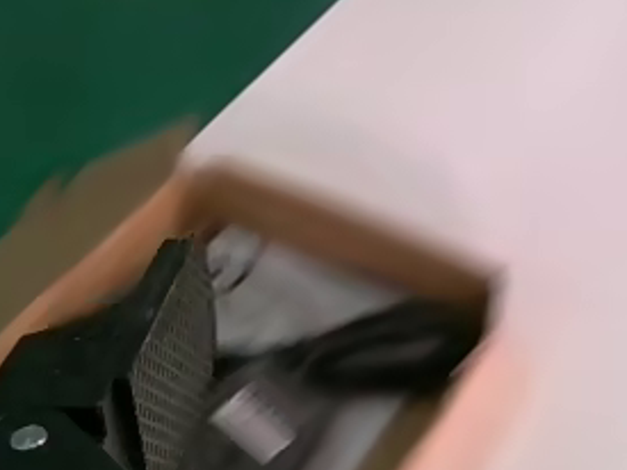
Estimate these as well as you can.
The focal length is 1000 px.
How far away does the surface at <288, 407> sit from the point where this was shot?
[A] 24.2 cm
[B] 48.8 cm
B
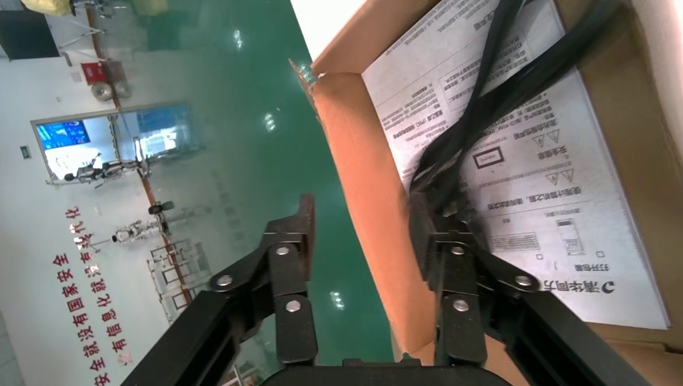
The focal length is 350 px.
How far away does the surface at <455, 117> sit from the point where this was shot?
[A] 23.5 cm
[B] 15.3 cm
A
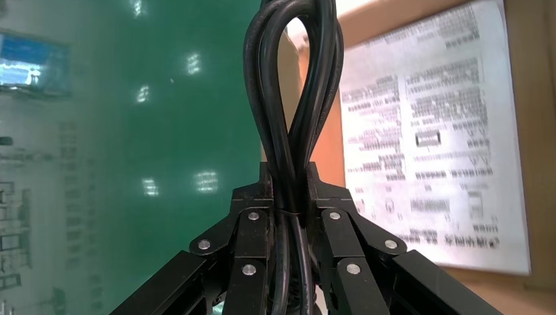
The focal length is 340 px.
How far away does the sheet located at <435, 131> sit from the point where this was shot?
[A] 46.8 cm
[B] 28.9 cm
B
